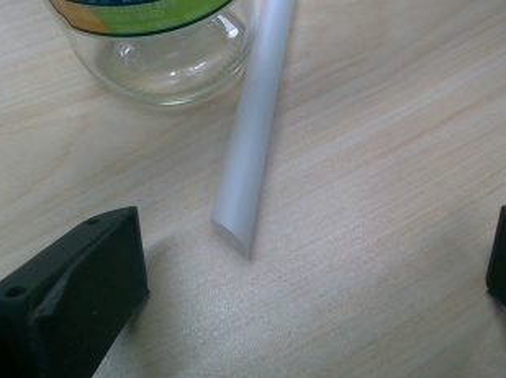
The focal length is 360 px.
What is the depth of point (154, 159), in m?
0.113
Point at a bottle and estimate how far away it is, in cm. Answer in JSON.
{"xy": [162, 48], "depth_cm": 10.5}
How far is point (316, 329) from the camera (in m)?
0.090
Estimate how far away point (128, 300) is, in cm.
7.6
